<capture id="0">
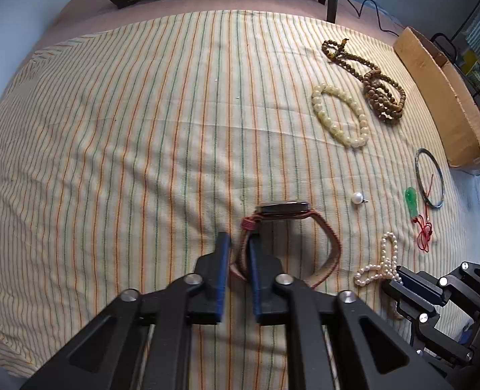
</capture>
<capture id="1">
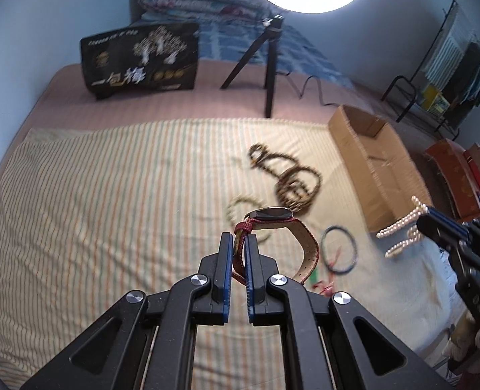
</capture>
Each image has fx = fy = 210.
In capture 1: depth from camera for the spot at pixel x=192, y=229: 236 mm
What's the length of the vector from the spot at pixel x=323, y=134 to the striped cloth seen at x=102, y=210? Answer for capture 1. 413 mm
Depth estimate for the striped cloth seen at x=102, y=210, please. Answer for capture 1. 219 mm
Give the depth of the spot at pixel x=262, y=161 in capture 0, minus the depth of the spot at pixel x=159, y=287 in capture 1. -58 mm
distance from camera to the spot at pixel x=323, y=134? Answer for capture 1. 389 mm
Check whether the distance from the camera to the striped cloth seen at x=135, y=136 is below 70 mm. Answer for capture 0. no
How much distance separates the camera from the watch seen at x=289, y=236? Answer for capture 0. 128 mm
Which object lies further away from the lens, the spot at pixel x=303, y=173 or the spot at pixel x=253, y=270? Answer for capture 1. the spot at pixel x=303, y=173
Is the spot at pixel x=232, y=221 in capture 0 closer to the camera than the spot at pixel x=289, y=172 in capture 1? yes
